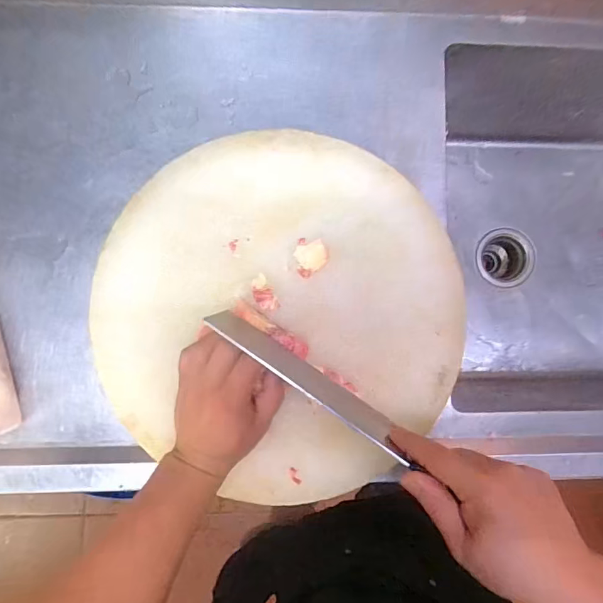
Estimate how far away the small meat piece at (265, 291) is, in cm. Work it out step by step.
Edges: (258, 275), (274, 310)
Physical size ≈ 4.0 cm
Size in the image = √((274 − 258)² + (310 − 275)²) = 38 px
Focal length ≈ 440 px
Distance = focal length × physical size / size in the image = 440 × 4.0 / 38 = 46.3 cm
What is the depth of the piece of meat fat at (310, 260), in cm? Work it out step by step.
Edges: (305, 238), (305, 278)
Physical size ≈ 4.3 cm
Size in the image = 278 − 238 = 40 px
Distance = focal length × physical size / size in the image = 440 × 4.3 / 40 = 47.3 cm
